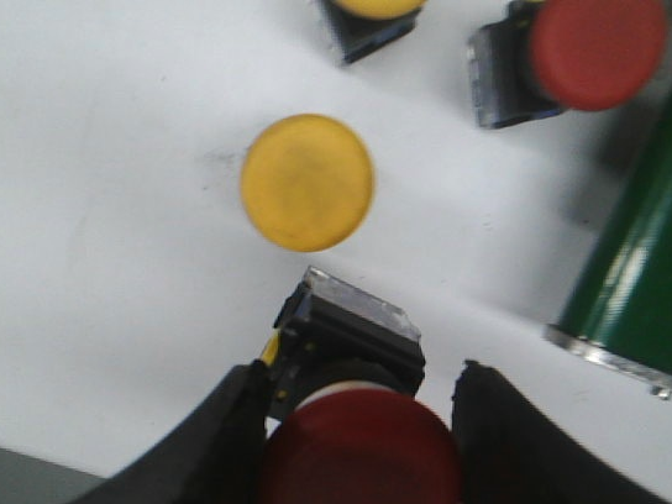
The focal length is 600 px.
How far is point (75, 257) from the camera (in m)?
0.237
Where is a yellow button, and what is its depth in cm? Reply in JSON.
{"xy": [308, 167], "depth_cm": 16.7}
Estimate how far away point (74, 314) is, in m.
0.241
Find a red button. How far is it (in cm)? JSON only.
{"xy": [597, 50], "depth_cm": 16.9}
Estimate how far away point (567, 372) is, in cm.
26.9
